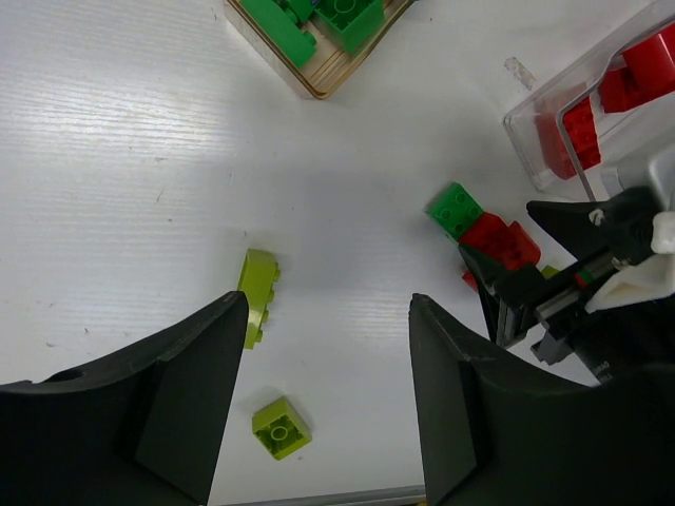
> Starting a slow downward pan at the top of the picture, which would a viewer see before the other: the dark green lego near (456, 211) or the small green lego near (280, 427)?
the dark green lego
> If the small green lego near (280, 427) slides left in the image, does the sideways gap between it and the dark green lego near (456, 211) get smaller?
no
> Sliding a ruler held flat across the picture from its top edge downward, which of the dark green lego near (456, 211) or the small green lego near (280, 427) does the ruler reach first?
the dark green lego
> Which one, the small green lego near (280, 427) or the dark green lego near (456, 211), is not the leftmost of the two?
the dark green lego
